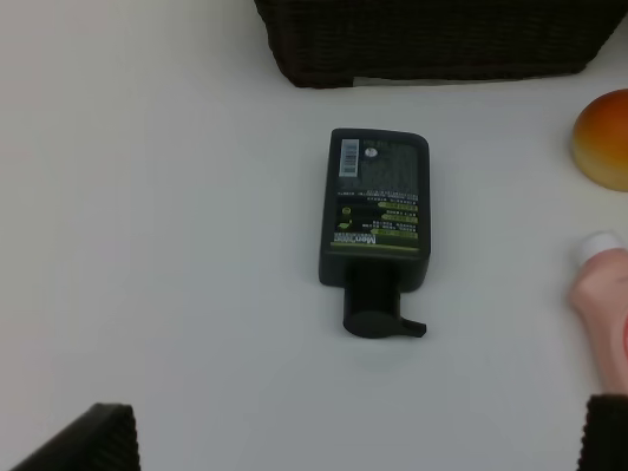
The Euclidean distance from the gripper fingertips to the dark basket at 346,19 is 0.389 meters.
